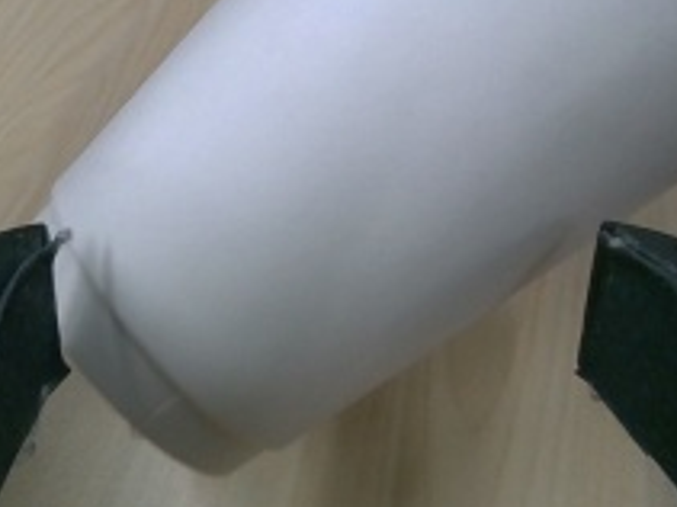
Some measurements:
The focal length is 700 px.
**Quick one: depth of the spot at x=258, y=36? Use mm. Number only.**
95

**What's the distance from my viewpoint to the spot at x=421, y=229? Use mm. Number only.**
110

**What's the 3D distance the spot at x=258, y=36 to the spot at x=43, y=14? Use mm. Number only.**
273

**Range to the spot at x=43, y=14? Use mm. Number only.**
318

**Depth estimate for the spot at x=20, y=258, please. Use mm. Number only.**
80

